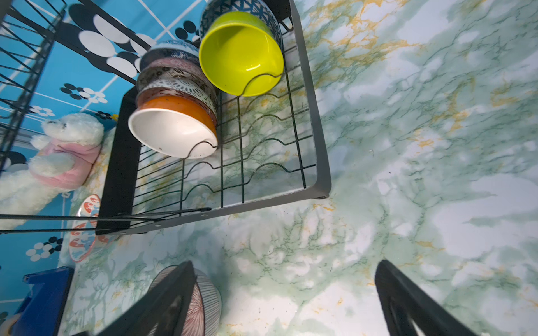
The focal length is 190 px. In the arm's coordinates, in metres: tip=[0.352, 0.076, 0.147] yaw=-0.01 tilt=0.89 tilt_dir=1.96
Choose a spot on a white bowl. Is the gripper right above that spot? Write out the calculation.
White bowl: pixel (172, 132)
Where the gripper would land: (332, 252)
Gap right in the picture ≈ -0.248 m
Gap up in the picture ≈ 0.170 m
Picture right, in the arm's axes = (cos(yaw), sin(yaw)) = (cos(-0.01), sin(-0.01)) = (1.000, -0.010)
Picture up, in the arm's axes = (-sin(yaw), cos(yaw)) = (0.010, 1.000)
Move = gap right * picture right + gap up * picture up = -0.248 * (1.000, -0.010) + 0.170 * (0.010, 1.000) = (-0.246, 0.172) m
Target = tip + move = (0.352, 0.076) + (-0.246, 0.172) = (0.106, 0.248) m
Distance to move = sqrt((-0.246)^2 + 0.172^2) = 0.300 m
Lined up (within 0.02 m)? 0.300 >= 0.02, so no
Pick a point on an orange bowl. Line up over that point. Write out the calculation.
Orange bowl: pixel (180, 106)
Where the gripper would land: (332, 252)
Gap right in the picture ≈ -0.165 m
Gap up in the picture ≈ 0.164 m
Picture right, in the arm's axes = (cos(yaw), sin(yaw)) = (cos(-0.01), sin(-0.01)) = (1.000, -0.010)
Picture up, in the arm's axes = (-sin(yaw), cos(yaw)) = (0.010, 1.000)
Move = gap right * picture right + gap up * picture up = -0.165 * (1.000, -0.010) + 0.164 * (0.010, 1.000) = (-0.163, 0.166) m
Target = tip + move = (0.352, 0.076) + (-0.163, 0.166) = (0.189, 0.242) m
Distance to move = sqrt((-0.163)^2 + 0.166^2) = 0.233 m
Already lined up (within 0.02 m)? 0.233 >= 0.02, so no
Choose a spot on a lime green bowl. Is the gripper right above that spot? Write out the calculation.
Lime green bowl: pixel (241, 52)
Where the gripper would land: (332, 252)
Gap right in the picture ≈ -0.105 m
Gap up in the picture ≈ 0.262 m
Picture right, in the arm's axes = (cos(yaw), sin(yaw)) = (cos(-0.01), sin(-0.01)) = (1.000, -0.010)
Picture up, in the arm's axes = (-sin(yaw), cos(yaw)) = (0.010, 1.000)
Move = gap right * picture right + gap up * picture up = -0.105 * (1.000, -0.010) + 0.262 * (0.010, 1.000) = (-0.102, 0.263) m
Target = tip + move = (0.352, 0.076) + (-0.102, 0.263) = (0.250, 0.339) m
Distance to move = sqrt((-0.102)^2 + 0.263^2) = 0.282 m
Lined up (within 0.02 m)? 0.282 >= 0.02, so no
